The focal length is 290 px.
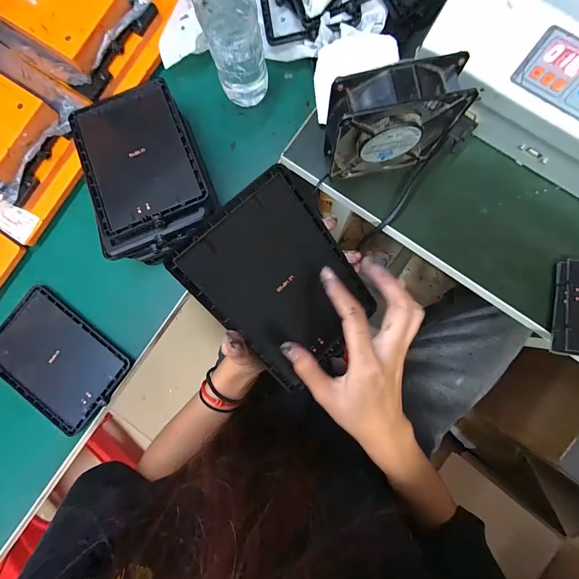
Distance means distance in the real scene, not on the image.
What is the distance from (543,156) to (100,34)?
53.1 cm

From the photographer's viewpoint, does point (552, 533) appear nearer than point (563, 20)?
No

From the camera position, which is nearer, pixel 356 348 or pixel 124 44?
pixel 356 348

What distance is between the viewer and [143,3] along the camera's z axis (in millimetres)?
359

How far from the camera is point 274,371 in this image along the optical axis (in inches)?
10.29

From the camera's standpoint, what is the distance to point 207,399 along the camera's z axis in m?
0.312

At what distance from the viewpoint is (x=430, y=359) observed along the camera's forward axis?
1.525ft

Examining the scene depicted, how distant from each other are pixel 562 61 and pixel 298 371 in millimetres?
351

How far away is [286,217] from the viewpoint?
241mm

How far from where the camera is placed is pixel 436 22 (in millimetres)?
278

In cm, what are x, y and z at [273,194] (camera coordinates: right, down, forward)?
(-1.3, -7.4, 23.1)

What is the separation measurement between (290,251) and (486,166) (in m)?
0.283

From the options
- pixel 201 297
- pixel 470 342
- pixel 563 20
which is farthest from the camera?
pixel 470 342

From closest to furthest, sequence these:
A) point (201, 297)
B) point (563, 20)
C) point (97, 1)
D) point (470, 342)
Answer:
point (201, 297) < point (563, 20) < point (97, 1) < point (470, 342)

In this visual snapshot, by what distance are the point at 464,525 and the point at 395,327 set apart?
26.8 centimetres

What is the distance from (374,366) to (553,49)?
314 mm

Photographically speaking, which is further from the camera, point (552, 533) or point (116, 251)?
point (552, 533)

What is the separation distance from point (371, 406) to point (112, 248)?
30.5cm

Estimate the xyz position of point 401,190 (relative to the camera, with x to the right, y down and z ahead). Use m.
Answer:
(0.138, -0.122, 0.362)

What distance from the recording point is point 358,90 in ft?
0.857

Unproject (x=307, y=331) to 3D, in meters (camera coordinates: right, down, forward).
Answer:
(0.017, 0.038, 0.267)

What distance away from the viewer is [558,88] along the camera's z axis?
0.264 m

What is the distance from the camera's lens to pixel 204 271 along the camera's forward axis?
0.221 m
